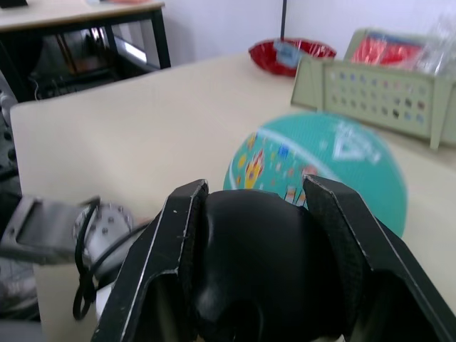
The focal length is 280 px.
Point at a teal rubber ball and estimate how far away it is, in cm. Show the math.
Position in the image: (326, 145)
Edges: (244, 142), (406, 186)
Size in pixels = sqrt((406 - 244)^2 + (186 - 142)^2) = 168 px
Physical size ≈ 14.5 cm
Distance = focal length * physical size / size in pixels = 280 * 14.5 / 168 = 24.2 cm
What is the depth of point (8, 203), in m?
0.25
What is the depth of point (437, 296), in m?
0.05
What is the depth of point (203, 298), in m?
0.06
